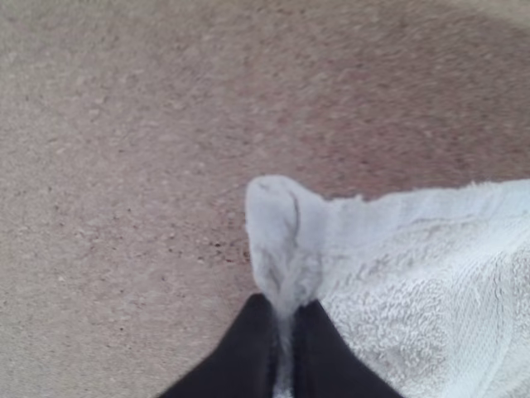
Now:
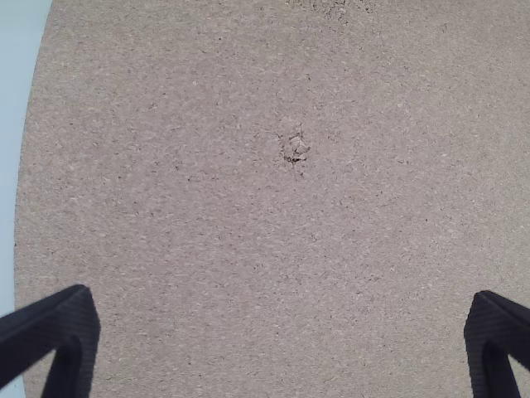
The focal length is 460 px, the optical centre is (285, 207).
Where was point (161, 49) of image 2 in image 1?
[60, 346]
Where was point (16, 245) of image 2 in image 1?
out of view
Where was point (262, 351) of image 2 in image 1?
out of view
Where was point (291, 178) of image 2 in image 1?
out of view
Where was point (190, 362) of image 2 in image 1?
out of view
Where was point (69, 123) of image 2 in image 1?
out of view
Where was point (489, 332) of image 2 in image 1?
on the gripper
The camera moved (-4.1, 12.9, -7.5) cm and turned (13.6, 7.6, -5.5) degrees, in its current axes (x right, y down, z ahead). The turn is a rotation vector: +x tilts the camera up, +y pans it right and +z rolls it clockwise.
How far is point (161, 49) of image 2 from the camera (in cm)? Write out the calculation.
Match in image 1: (60, 346)
Lens distortion: too large to triangulate
Estimated depth ~ 17.5 cm
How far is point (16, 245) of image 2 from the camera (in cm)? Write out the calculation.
Match in image 1: out of view, so can't triangulate
Estimated depth ~ 16.7 cm
